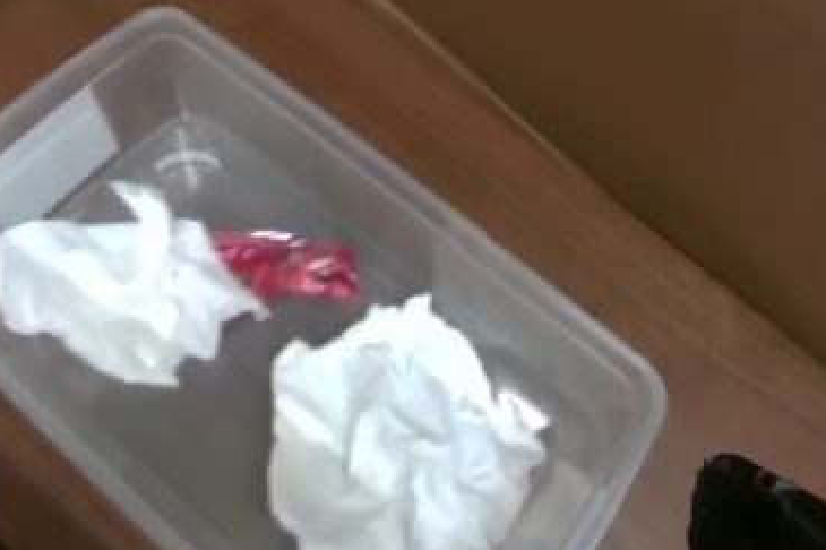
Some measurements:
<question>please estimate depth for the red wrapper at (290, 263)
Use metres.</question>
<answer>0.405</answer>
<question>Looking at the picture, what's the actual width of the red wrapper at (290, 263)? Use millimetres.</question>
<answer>37</answer>
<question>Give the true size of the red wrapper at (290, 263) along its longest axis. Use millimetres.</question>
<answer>71</answer>
